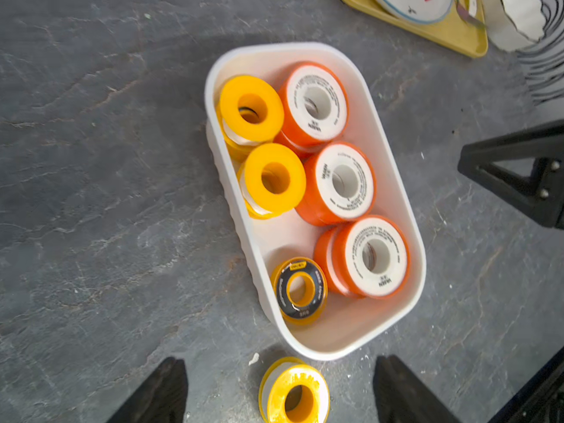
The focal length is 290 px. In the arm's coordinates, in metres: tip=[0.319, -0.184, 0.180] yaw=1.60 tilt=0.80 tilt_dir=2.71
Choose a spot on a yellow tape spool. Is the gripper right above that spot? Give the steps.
Yellow tape spool: pixel (295, 398)
Where the gripper would land: (196, 313)
Offset right in the image ≈ 0.090 m
Offset up in the image ≈ -0.072 m
Image right, in the arm's axes = (cos(yaw), sin(yaw)) = (cos(1.60), sin(1.60)) = (-0.029, 1.000)
Image up, in the arm's axes = (-sin(yaw), cos(yaw)) = (-1.000, -0.029)
Move = offset right * image right + offset up * image up = 0.090 * (-0.029, 1.000) + (-0.072) * (-1.000, -0.029) = (0.069, 0.092) m
Target = tip + move = (0.319, -0.184) + (0.069, 0.092) = (0.388, -0.092) m
Distance to move = sqrt(0.069^2 + 0.092^2) = 0.115 m
Lined up (within 0.02 m)? 0.115 >= 0.02, so no
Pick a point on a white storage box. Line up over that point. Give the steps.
White storage box: pixel (274, 239)
Where the gripper would land: (196, 313)
Offset right in the image ≈ 0.070 m
Offset up in the image ≈ 0.061 m
Image right, in the arm's axes = (cos(yaw), sin(yaw)) = (cos(1.60), sin(1.60)) = (-0.029, 1.000)
Image up, in the arm's axes = (-sin(yaw), cos(yaw)) = (-1.000, -0.029)
Move = offset right * image right + offset up * image up = 0.070 * (-0.029, 1.000) + 0.061 * (-1.000, -0.029) = (-0.063, 0.068) m
Target = tip + move = (0.319, -0.184) + (-0.063, 0.068) = (0.256, -0.116) m
Distance to move = sqrt((-0.063)^2 + 0.068^2) = 0.093 m
Lined up to begin with (within 0.02 m)? 0.093 >= 0.02, so no
